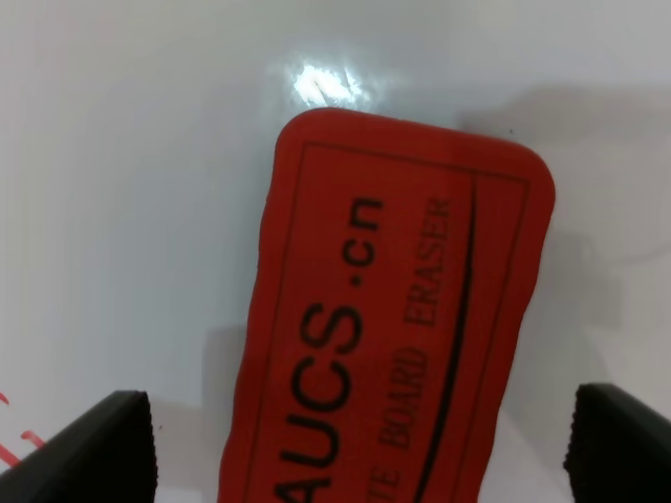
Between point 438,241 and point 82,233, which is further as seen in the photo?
point 82,233

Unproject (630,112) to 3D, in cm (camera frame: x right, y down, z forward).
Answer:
(6.2, -2.9, 13.6)

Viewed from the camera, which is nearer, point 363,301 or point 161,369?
point 363,301

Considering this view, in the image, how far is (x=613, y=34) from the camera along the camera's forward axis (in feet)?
0.438

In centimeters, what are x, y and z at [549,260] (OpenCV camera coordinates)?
(4.8, 0.3, 14.5)

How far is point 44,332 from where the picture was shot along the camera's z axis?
166mm

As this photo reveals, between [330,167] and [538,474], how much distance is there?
0.093 meters

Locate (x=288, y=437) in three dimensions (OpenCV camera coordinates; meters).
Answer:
(-0.010, 0.040, 0.136)

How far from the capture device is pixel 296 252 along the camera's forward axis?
0.128m

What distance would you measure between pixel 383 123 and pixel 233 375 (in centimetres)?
7.7

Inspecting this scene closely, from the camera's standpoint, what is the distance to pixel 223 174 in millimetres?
151

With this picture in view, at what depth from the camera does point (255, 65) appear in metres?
0.144

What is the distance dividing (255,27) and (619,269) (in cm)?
9.7

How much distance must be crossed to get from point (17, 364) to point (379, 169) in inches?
4.44

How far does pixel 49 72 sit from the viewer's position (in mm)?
151

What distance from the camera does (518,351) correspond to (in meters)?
0.151

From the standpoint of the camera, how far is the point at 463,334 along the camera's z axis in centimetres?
12.8

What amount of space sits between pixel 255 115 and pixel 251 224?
0.026 metres

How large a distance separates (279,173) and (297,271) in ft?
0.066

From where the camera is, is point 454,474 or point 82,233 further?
point 82,233

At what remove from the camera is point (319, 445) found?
0.443 feet
